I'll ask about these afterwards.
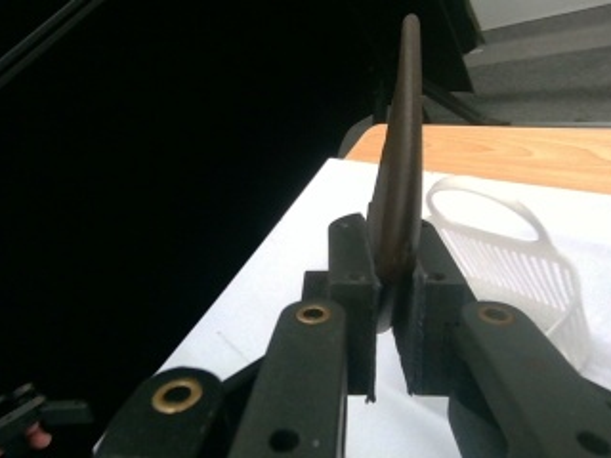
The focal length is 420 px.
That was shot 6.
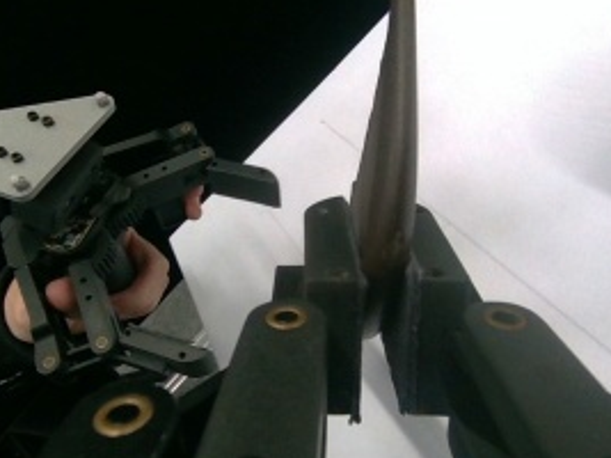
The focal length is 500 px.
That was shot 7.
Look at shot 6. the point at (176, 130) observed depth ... 44.8 in
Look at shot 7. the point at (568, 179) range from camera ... 11.3 in
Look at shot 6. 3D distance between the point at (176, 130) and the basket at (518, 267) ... 40.6 in
